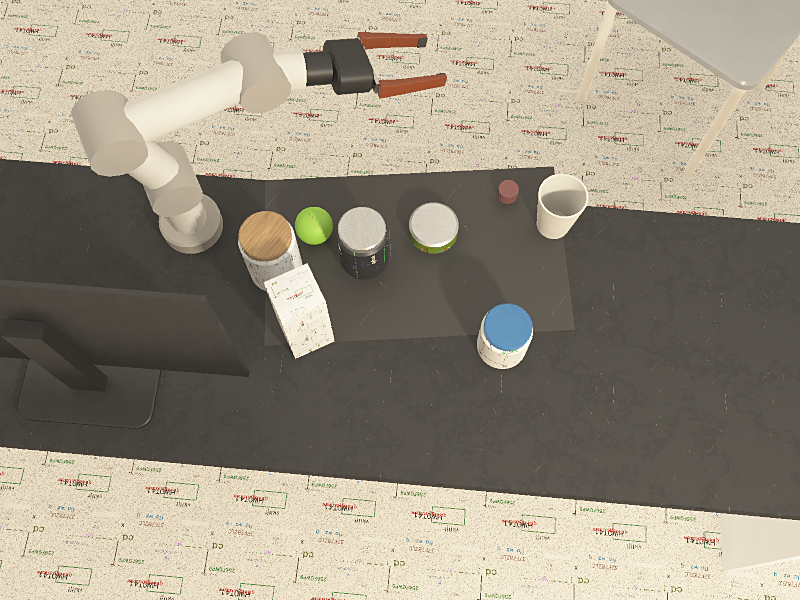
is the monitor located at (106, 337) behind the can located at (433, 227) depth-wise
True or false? False
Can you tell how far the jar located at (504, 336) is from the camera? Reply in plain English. The camera is 1.36 meters from the jar located at (504, 336).
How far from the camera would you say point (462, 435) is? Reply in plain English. Looks like 1.41 meters.
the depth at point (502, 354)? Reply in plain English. Depth: 1.38 meters.
